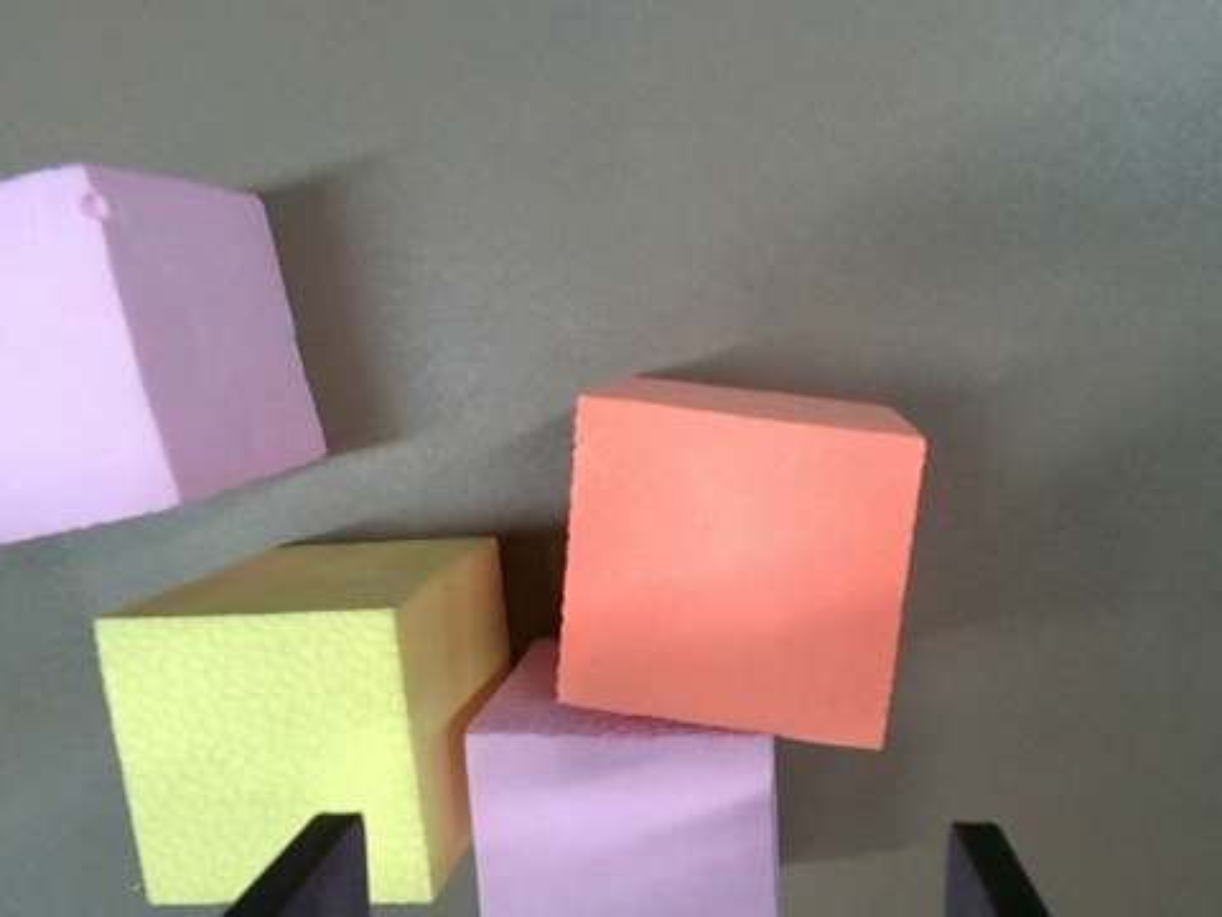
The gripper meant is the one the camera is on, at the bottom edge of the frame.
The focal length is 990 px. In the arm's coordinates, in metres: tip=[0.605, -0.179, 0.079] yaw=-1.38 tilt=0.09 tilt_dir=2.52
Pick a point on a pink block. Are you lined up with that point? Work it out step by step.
Pink block: at (625, 831)
Going straight down, the gripper lands at: (676, 802)
Offset right in the picture ≈ -0.010 m
Offset up in the picture ≈ -0.006 m
Picture right, in the arm's axes = (cos(yaw), sin(yaw)) = (cos(-1.38), sin(-1.38)) = (0.190, -0.982)
Picture up, in the arm's axes = (-sin(yaw), cos(yaw)) = (0.982, 0.190)
Move = offset right × picture right + offset up × picture up = -0.010 × (0.190, -0.982) + (-0.006) × (0.982, 0.190) = (-0.008, 0.009) m
Goal = tip + move = (0.605, -0.179) + (-0.008, 0.009) = (0.597, -0.170) m
Length of the move = √((-0.008)² + 0.009²) = 0.012 m
Lined up (within 0.02 m)? 0.012 < 0.02, so yes
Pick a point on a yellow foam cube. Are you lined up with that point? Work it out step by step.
Yellow foam cube: at (301, 681)
Going straight down, the gripper lands at: (676, 802)
Offset right in the picture ≈ -0.070 m
Offset up in the picture ≈ 0.026 m
Picture right, in the arm's axes = (cos(yaw), sin(yaw)) = (cos(-1.38), sin(-1.38)) = (0.190, -0.982)
Picture up, in the arm's axes = (-sin(yaw), cos(yaw)) = (0.982, 0.190)
Move = offset right × picture right + offset up × picture up = -0.070 × (0.190, -0.982) + 0.026 × (0.982, 0.190) = (0.012, 0.074) m
Goal = tip + move = (0.605, -0.179) + (0.012, 0.074) = (0.617, -0.105) m
Length of the move = √(0.012² + 0.074²) = 0.075 m
Lined up (within 0.02 m)? 0.075 ≥ 0.02, so no
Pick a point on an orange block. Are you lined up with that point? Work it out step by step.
Orange block: at (739, 559)
Going straight down, the gripper lands at: (676, 802)
Offset right in the picture ≈ 0.013 m
Offset up in the picture ≈ 0.048 m
Picture right, in the arm's axes = (cos(yaw), sin(yaw)) = (cos(-1.38), sin(-1.38)) = (0.190, -0.982)
Picture up, in the arm's axes = (-sin(yaw), cos(yaw)) = (0.982, 0.190)
Move = offset right × picture right + offset up × picture up = 0.013 × (0.190, -0.982) + 0.048 × (0.982, 0.190) = (0.050, -0.004) m
Goal = tip + move = (0.605, -0.179) + (0.050, -0.004) = (0.655, -0.183) m
Length of the move = √(0.050² + (-0.004)²) = 0.050 m
Lined up (within 0.02 m)? 0.050 ≥ 0.02, so no
